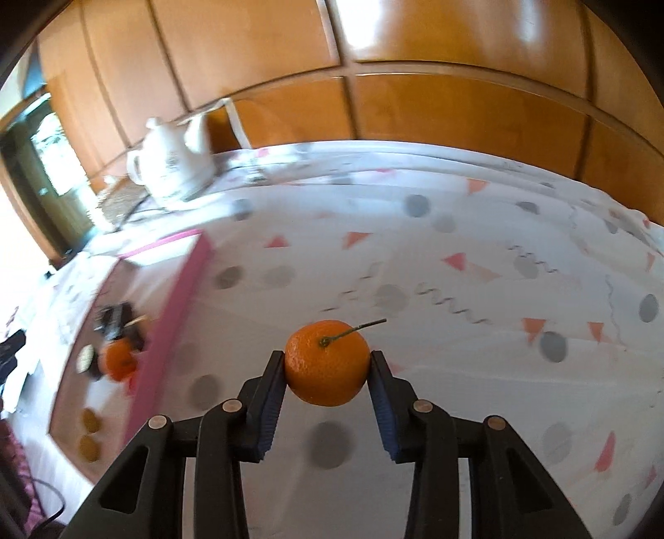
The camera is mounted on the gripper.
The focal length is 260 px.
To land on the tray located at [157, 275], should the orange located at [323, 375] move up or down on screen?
Up
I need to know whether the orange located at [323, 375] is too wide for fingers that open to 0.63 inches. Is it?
Yes
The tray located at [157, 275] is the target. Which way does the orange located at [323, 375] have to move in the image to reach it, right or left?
Left
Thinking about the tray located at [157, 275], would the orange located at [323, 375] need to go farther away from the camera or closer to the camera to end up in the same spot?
Farther
